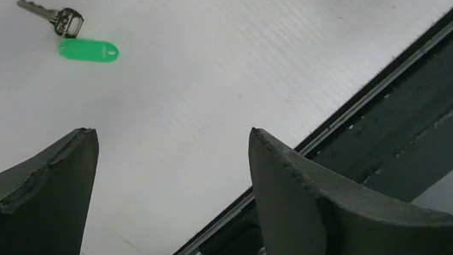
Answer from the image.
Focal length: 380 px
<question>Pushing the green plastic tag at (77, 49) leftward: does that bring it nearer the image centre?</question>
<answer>no</answer>
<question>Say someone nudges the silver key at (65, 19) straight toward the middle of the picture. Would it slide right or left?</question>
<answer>right</answer>
